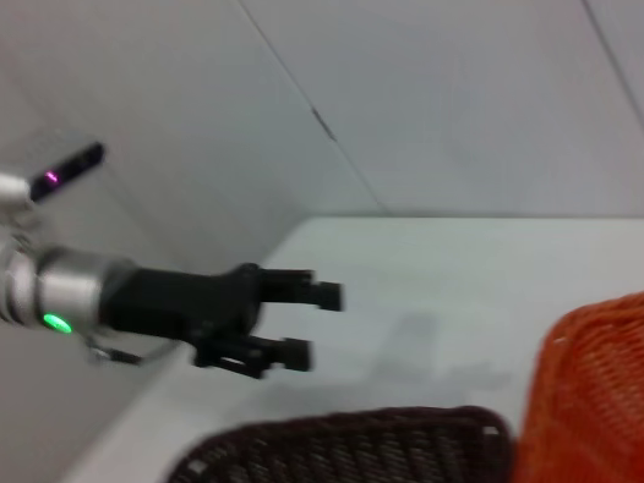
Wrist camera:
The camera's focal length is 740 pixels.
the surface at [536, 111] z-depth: 0.617m.
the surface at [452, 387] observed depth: 0.617m.
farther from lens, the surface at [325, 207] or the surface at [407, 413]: The surface at [325, 207].
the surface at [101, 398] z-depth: 1.321m.
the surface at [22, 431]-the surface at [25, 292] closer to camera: The surface at [25, 292].
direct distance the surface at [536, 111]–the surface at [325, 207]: 0.413m.
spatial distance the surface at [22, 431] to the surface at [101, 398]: 0.136m.
